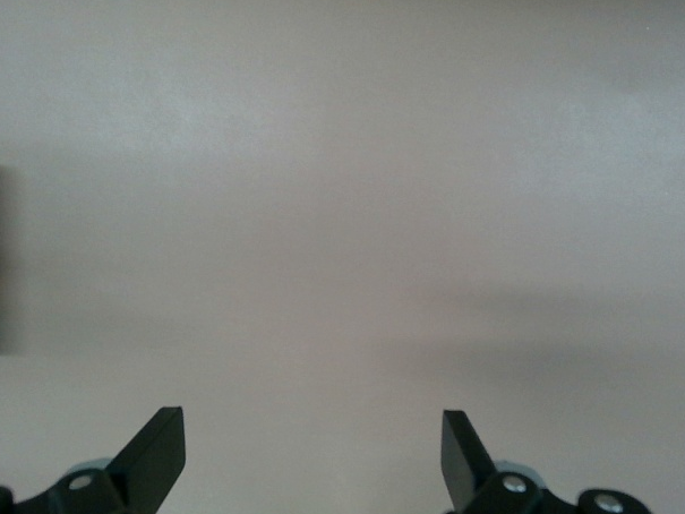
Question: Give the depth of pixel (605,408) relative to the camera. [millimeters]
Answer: Around 572mm.

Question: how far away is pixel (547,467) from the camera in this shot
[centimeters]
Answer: 58.8cm from the camera.

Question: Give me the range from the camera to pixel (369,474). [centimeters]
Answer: Roughly 59.9cm from the viewpoint.

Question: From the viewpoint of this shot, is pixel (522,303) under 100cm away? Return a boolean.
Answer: true

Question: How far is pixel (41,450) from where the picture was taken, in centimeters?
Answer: Estimated at 61.2cm.

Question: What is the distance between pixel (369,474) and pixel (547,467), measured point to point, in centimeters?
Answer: That's roughly 24.3cm.

